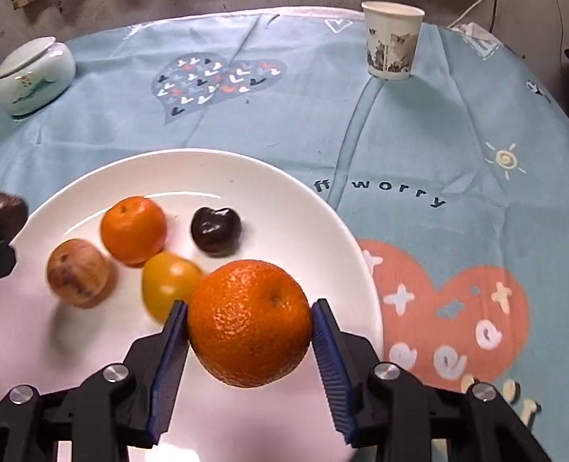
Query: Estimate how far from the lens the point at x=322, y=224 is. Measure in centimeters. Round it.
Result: 19 centimeters.
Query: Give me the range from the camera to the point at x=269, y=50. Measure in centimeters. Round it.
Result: 39 centimeters.
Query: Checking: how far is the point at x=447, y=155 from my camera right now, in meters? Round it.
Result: 0.26 meters.
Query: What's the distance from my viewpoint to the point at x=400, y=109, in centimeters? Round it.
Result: 31 centimeters.
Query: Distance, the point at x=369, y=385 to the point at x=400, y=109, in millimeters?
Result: 296 millimeters.
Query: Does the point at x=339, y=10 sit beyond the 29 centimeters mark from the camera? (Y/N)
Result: Y.
